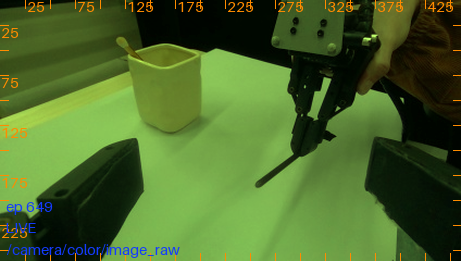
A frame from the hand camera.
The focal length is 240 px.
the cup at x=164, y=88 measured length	14 centimeters
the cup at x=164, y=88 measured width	10 centimeters
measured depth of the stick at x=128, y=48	31 centimeters
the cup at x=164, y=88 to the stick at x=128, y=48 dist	7 centimeters
